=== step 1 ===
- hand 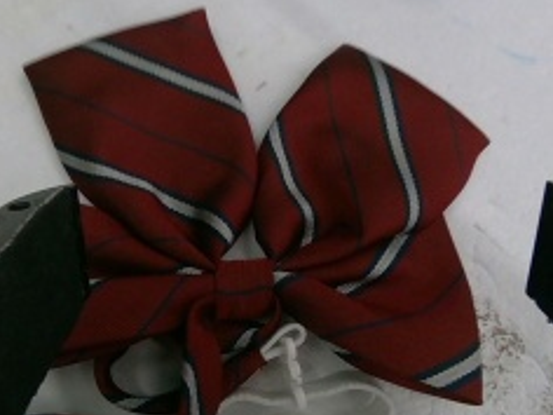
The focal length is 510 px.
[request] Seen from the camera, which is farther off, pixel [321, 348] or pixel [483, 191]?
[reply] pixel [483, 191]
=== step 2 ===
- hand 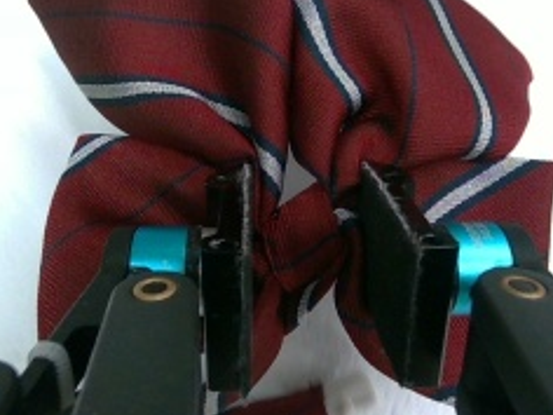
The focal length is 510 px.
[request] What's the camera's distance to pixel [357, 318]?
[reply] 4.2in
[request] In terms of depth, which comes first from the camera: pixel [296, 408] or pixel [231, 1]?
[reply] pixel [231, 1]
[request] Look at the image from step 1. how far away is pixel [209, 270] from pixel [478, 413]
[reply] 3.4in
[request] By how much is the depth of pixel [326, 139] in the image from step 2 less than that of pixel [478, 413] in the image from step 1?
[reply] 1.5in
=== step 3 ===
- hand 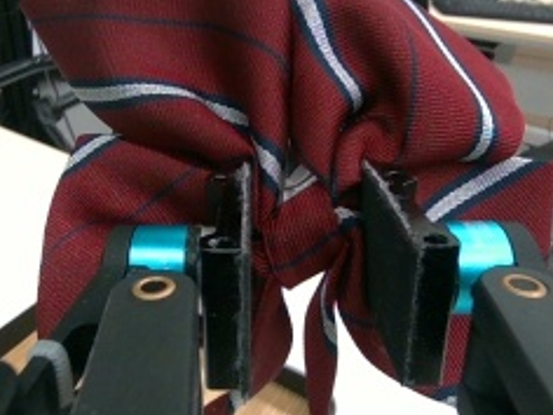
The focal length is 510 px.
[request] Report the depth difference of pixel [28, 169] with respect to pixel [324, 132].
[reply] 16.9in
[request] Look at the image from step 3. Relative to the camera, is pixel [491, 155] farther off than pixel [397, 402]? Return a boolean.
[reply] false
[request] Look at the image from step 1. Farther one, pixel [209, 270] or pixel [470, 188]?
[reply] pixel [470, 188]
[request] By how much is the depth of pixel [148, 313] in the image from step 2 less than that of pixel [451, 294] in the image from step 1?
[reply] 3.2in
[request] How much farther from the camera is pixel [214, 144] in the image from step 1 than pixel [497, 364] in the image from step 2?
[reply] 3.6in
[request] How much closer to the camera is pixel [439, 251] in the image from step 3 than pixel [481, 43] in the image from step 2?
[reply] 1.3in
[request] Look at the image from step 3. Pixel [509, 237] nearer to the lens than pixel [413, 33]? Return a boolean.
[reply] true
